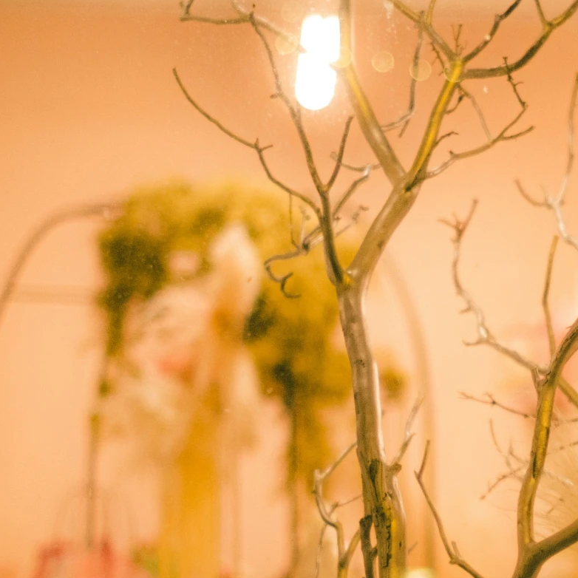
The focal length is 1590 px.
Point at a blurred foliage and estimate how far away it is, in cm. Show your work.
Position in the image: (277, 311)
Endpoints: (137, 191), (341, 400)
Apparent span = √((341 − 137)² + (400 − 191)²) = 292 px
True span ≈ 64.4 cm
Distance = focal length × true span / apparent span = 1590 × 64.4 / 292 = 350.7 cm
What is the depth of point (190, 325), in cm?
350.9
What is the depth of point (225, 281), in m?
3.501
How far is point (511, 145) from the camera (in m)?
3.536
